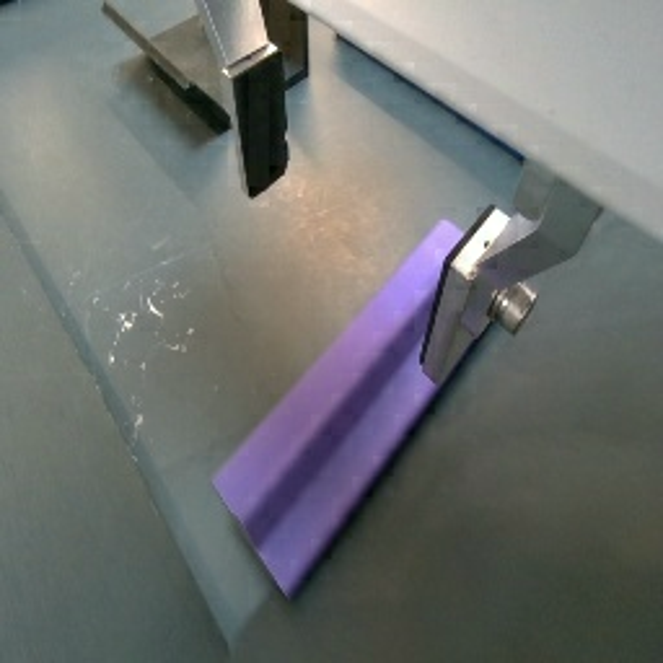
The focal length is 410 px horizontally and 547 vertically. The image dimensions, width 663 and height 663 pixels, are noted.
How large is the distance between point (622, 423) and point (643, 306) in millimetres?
50

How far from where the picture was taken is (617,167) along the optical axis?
57 mm

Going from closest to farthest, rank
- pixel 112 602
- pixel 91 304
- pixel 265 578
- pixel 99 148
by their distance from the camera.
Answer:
pixel 112 602 → pixel 265 578 → pixel 91 304 → pixel 99 148

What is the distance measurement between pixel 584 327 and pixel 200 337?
0.174 meters

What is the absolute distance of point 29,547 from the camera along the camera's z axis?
0.127 meters

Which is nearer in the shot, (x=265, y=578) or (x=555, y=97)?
(x=555, y=97)

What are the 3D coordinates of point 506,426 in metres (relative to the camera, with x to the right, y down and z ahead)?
(0.063, 0.024, 0.138)

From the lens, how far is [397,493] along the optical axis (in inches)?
5.80

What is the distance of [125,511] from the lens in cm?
15.3

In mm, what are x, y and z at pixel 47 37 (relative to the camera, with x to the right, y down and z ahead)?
(-246, -196, 357)

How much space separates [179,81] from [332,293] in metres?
0.148

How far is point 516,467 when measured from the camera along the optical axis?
0.121 metres

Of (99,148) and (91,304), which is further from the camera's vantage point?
(99,148)

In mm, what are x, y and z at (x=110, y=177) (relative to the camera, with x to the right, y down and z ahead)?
(-145, -78, 271)

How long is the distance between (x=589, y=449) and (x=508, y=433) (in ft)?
0.088

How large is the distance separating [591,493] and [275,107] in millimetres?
142

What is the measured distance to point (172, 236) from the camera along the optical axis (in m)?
0.246

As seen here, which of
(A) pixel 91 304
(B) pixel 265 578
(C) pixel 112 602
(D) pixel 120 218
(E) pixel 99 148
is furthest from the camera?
(E) pixel 99 148

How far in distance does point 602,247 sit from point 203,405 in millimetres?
199

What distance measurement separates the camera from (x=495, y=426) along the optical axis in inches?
5.57

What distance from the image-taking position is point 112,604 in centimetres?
12.9

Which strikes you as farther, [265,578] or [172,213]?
[172,213]

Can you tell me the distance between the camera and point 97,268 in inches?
9.26
